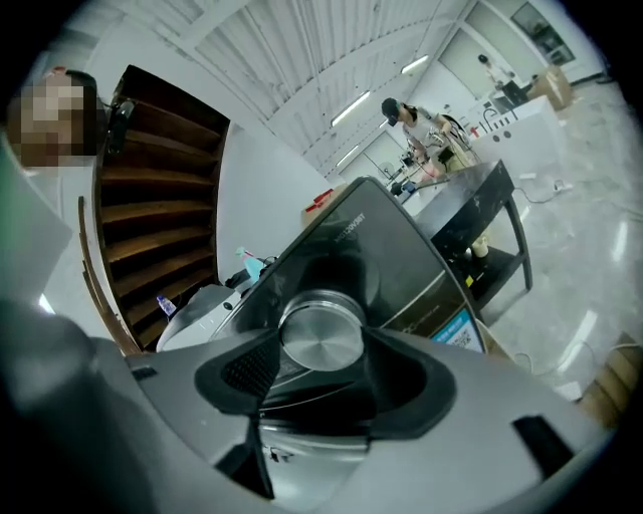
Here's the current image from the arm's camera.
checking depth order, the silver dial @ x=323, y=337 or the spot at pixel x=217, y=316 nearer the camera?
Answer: silver dial @ x=323, y=337
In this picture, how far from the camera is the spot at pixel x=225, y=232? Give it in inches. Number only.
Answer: 63.7
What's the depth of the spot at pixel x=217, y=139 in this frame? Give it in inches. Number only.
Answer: 49.0
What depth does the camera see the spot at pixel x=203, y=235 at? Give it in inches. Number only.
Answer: 57.3
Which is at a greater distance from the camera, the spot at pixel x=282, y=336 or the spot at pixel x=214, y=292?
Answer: spot at pixel x=214, y=292
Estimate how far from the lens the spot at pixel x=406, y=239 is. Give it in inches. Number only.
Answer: 3.9
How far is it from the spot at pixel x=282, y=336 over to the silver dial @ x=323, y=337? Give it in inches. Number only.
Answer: 1.2
